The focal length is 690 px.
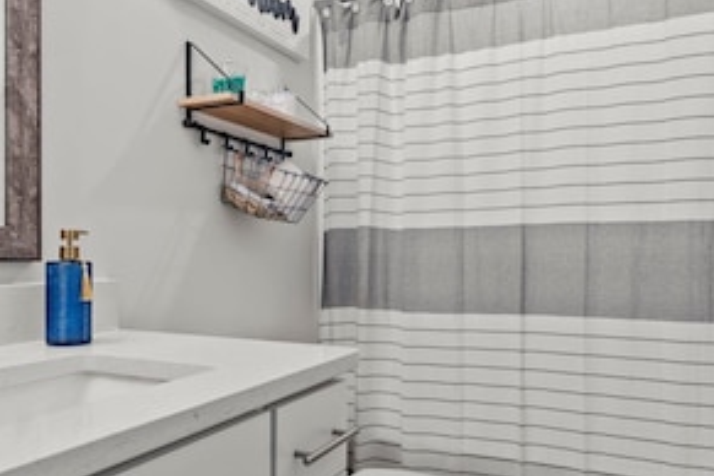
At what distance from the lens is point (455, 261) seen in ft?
7.18

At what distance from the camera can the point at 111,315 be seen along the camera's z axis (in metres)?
1.40

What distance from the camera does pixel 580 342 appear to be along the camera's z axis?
2.02 metres

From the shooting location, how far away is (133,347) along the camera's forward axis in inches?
47.4

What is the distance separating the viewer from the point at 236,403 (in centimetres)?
84

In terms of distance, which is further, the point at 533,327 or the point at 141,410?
the point at 533,327

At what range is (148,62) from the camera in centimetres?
159

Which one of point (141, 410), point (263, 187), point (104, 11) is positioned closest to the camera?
point (141, 410)

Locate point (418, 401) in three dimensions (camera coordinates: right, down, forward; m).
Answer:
(0.18, 0.52, 2.18)

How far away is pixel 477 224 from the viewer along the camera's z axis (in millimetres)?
2167

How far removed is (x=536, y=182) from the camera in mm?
2109

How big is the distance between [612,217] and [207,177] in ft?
3.71

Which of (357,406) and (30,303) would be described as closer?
(30,303)

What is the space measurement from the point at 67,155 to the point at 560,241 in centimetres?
138

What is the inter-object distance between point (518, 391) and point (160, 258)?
1127 millimetres

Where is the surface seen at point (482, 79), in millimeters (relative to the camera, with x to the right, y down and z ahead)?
(371, -478, 2201)

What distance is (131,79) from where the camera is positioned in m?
1.53

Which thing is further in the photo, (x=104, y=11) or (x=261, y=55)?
(x=261, y=55)

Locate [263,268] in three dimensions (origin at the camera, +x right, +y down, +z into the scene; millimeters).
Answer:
(-287, 96, 2052)

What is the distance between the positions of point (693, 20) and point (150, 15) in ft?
4.65

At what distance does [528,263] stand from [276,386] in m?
1.32

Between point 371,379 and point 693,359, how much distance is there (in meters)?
0.93

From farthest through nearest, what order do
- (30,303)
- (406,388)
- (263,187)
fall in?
(406,388) > (263,187) > (30,303)
